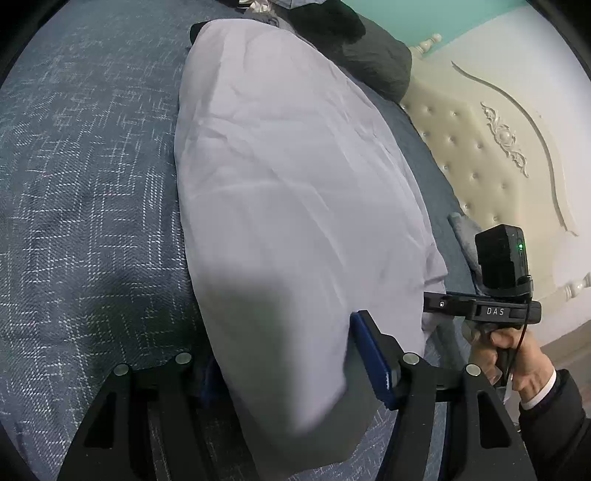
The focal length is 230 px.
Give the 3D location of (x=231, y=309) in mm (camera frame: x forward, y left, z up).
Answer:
(92, 28, -25)

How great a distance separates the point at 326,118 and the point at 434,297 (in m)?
0.194

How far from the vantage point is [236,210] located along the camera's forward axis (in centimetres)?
10.4

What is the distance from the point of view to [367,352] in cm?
9.2

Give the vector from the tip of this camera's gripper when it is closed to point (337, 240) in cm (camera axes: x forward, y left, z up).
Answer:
(0.0, -2.3, 4.1)

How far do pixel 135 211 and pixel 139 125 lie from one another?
0.064 metres

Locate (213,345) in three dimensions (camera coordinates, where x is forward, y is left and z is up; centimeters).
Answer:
(8.8, 3.6, -4.1)

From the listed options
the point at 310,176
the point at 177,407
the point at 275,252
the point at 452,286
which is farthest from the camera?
the point at 452,286

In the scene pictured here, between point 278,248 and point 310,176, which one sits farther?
point 310,176

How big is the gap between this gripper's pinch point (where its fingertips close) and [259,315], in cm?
4.1

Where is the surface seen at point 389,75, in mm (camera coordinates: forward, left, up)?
(682, -382, 725)

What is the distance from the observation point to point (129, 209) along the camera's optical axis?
0.304 ft

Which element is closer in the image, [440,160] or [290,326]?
[290,326]

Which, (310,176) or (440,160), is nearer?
(310,176)

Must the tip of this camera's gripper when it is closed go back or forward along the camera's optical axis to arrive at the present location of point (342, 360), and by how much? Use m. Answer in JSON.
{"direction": "back", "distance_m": 0.025}

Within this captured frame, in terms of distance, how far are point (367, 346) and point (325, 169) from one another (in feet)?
0.371

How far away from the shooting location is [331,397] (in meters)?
0.096

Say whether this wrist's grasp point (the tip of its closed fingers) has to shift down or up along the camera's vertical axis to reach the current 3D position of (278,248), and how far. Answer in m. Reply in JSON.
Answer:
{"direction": "up", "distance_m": 0.036}

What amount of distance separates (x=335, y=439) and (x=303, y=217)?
12.4 cm

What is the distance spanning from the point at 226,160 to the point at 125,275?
0.078 metres

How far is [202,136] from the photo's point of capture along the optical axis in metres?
0.109

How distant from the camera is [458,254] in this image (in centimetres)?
48.4

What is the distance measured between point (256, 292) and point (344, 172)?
0.359ft

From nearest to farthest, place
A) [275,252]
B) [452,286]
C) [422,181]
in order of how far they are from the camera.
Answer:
[275,252], [452,286], [422,181]

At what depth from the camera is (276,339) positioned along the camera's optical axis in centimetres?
9.2

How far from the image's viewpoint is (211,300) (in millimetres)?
93

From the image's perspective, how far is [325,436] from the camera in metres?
0.087
